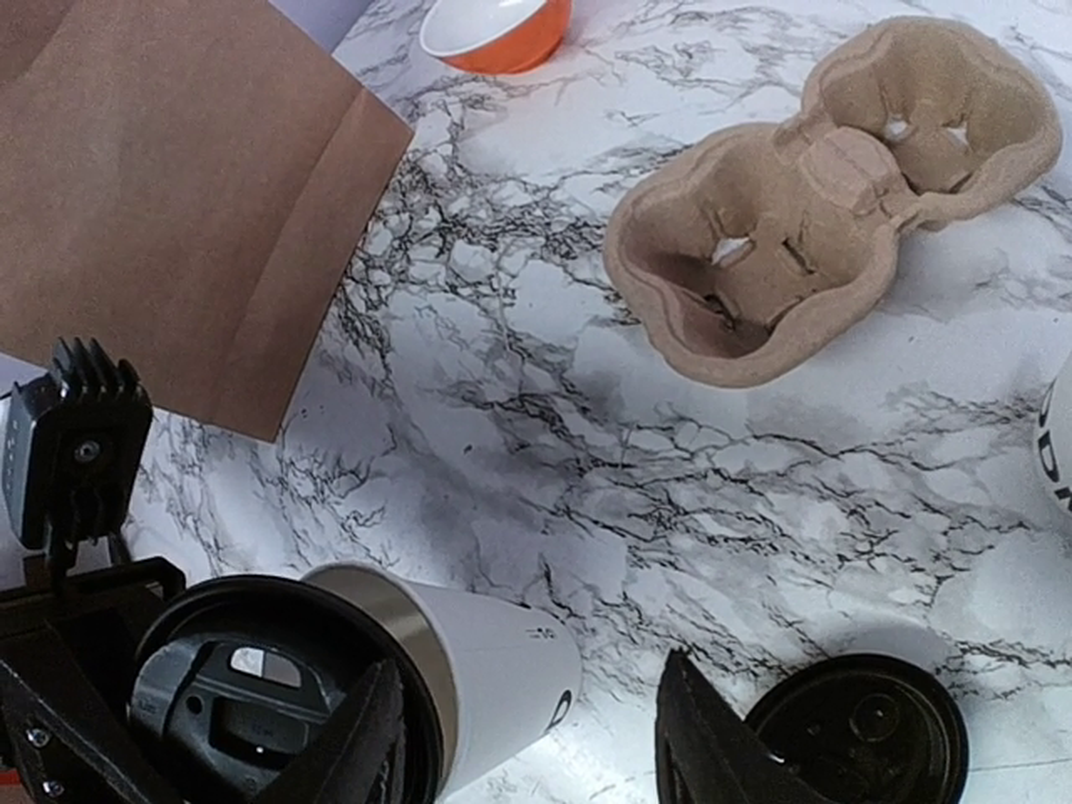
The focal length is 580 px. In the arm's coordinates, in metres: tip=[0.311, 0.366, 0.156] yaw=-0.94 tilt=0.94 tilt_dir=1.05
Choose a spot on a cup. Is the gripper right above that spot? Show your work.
Cup: at (496, 662)
Where the gripper would land: (701, 639)
Gap right in the image ≈ -0.045 m
Gap up in the image ≈ -0.002 m
Image right, in the arm's axes = (cos(yaw), sin(yaw)) = (cos(-0.94), sin(-0.94)) = (0.590, -0.808)
Image up, in the arm's axes = (-sin(yaw), cos(yaw)) = (0.808, 0.590)
Move = gap right * image right + gap up * image up = -0.045 * (0.590, -0.808) + (-0.002) * (0.808, 0.590) = (-0.028, 0.035) m
Goal = tip + move = (0.311, 0.366) + (-0.028, 0.035) = (0.283, 0.401) m
Distance to move = sqrt((-0.028)^2 + 0.035^2) = 0.045 m
Lined up (within 0.02 m)? 0.045 >= 0.02, so no
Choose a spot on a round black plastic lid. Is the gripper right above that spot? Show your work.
Round black plastic lid: at (868, 729)
Where the gripper would land: (701, 639)
Gap right in the image ≈ 0.066 m
Gap up in the image ≈ -0.043 m
Image right, in the arm's axes = (cos(yaw), sin(yaw)) = (cos(-0.94), sin(-0.94)) = (0.590, -0.808)
Image up, in the arm's axes = (-sin(yaw), cos(yaw)) = (0.808, 0.590)
Move = gap right * image right + gap up * image up = 0.066 * (0.590, -0.808) + (-0.043) * (0.808, 0.590) = (0.004, -0.079) m
Goal = tip + move = (0.311, 0.366) + (0.004, -0.079) = (0.315, 0.287) m
Distance to move = sqrt(0.004^2 + (-0.079)^2) = 0.079 m
Lined up (within 0.02 m)? 0.079 >= 0.02, so no
